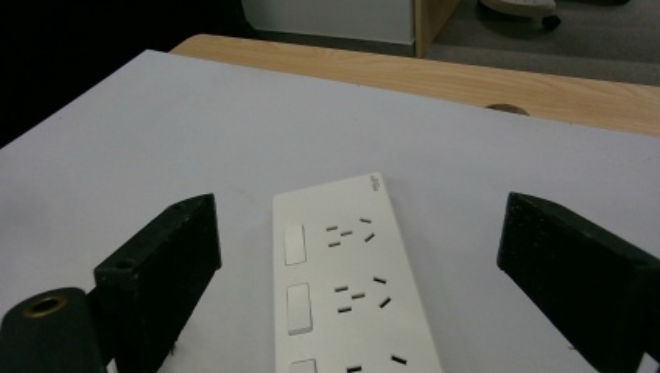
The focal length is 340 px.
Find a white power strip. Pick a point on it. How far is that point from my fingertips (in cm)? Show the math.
Where the fingertips would meet: at (356, 205), depth ≈ 11.2 cm
White power strip: at (351, 325), depth ≈ 18.5 cm
Forward = object depth − fingertip depth = 18.5 − 11.2 = 7.3 cm
Right of the fingertips ≈ 0.3 cm
Down from the fingertips ≈ 7.0 cm
Total distance = √(forward² + right² + down²) = √(7.3² + 0.3² + 7.0²) = 10.1 cm
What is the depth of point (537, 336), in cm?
18.5
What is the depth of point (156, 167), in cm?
35.3
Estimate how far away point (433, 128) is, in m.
0.307
